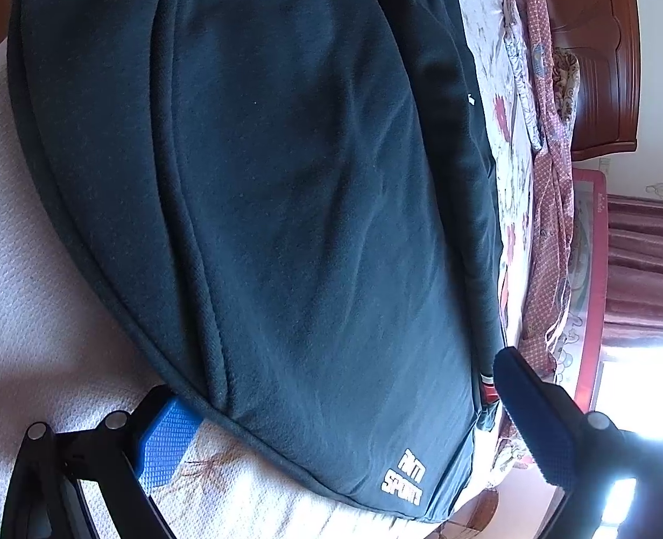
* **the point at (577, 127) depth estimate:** 150.4 centimetres
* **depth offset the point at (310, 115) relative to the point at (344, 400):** -4.8 centimetres
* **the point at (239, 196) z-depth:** 8.8 centimetres
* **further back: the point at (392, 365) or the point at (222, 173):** The point at (392, 365)
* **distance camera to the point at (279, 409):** 9.9 centimetres
